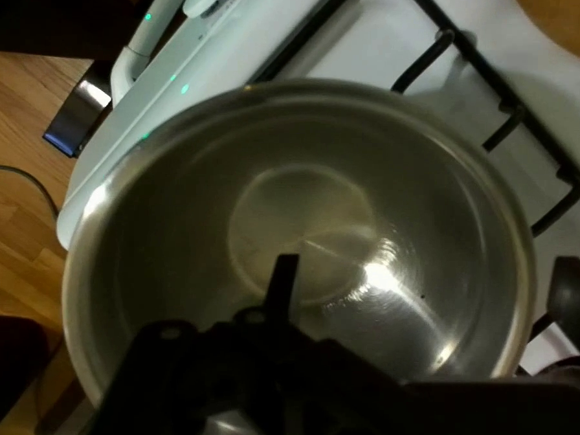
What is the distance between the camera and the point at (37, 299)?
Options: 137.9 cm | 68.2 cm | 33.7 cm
137.9 cm
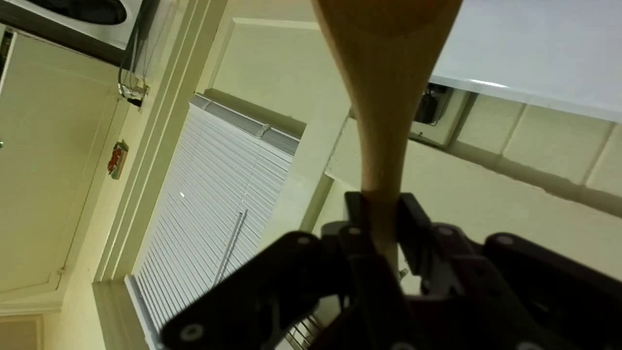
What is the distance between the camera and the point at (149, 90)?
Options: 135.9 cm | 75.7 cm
135.9 cm
